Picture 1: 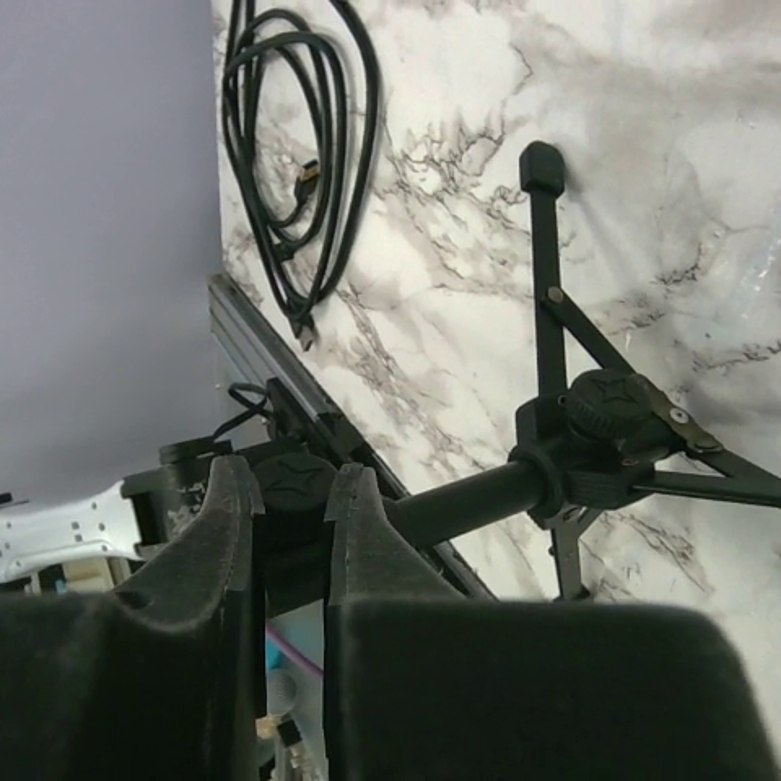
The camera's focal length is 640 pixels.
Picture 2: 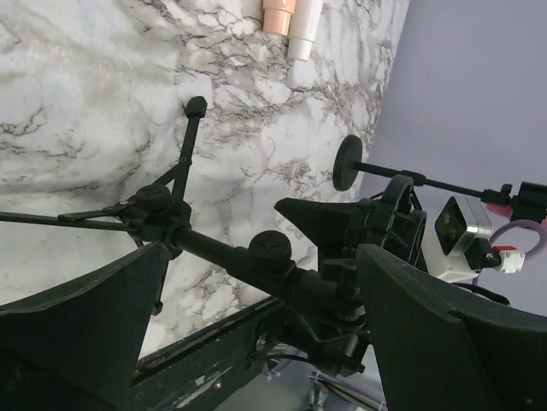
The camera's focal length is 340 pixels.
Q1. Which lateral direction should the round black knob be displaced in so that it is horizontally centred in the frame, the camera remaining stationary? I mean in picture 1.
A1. left

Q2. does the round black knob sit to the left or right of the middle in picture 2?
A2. left

